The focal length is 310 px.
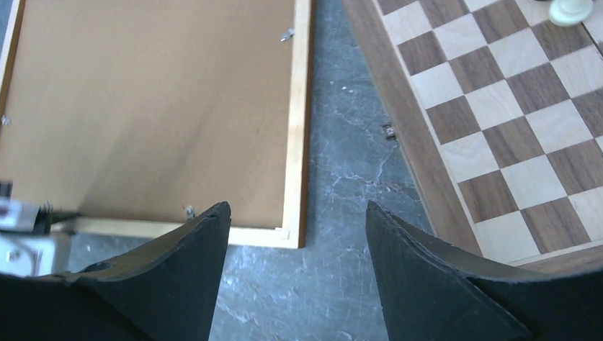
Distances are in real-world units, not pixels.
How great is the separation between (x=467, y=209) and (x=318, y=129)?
0.14m

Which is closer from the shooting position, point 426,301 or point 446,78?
point 426,301

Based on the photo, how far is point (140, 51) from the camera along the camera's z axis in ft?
1.22

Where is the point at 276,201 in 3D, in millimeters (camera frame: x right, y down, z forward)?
(-24, 29, 290)

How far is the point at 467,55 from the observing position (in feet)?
0.79

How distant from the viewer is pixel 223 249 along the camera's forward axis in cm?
13.8

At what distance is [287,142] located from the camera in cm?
29.7

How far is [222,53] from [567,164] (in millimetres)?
319

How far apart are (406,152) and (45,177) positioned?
426 mm

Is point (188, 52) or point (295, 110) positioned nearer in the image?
point (295, 110)

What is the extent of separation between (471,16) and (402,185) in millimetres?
144

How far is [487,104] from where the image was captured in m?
0.23

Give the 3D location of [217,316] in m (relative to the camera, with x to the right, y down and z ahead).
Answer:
(-0.078, 0.136, 0.287)

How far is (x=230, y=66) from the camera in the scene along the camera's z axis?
0.33 m

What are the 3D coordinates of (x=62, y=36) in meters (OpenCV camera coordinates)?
(-0.327, -0.184, 0.420)

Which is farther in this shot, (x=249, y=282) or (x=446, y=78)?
(x=249, y=282)

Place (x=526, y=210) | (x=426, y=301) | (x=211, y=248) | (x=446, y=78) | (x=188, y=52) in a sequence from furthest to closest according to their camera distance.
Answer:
(x=188, y=52) → (x=446, y=78) → (x=526, y=210) → (x=211, y=248) → (x=426, y=301)

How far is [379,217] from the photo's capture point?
12.4 centimetres

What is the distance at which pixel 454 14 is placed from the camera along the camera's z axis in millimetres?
248

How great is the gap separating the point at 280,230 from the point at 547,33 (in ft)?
0.84

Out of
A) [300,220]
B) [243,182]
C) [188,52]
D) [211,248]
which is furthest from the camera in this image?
[188,52]

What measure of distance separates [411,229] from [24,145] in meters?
0.50

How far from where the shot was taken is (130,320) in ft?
0.20
